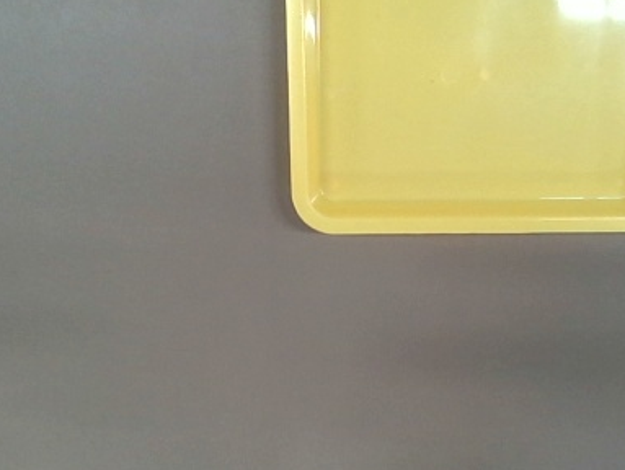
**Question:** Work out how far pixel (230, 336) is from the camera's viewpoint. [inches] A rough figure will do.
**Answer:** About 24 inches.

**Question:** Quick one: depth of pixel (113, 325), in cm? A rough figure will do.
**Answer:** About 61 centimeters.

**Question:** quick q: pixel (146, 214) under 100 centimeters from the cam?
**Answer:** Yep.

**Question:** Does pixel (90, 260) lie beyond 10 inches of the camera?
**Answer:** Yep.

